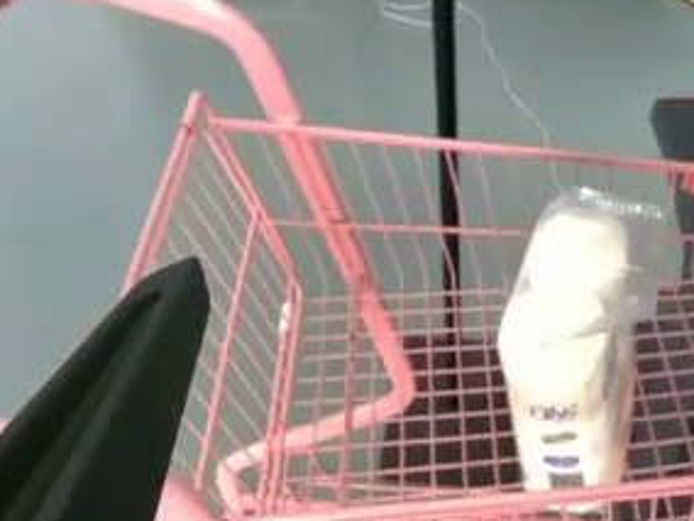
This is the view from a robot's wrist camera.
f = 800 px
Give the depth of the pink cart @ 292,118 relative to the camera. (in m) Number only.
0.700
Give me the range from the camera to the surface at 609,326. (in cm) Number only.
48.5
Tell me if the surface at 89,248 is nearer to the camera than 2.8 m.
yes
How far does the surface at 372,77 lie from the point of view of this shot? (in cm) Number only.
210.3
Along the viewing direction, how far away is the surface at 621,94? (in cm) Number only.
193.0
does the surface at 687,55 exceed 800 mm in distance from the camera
yes
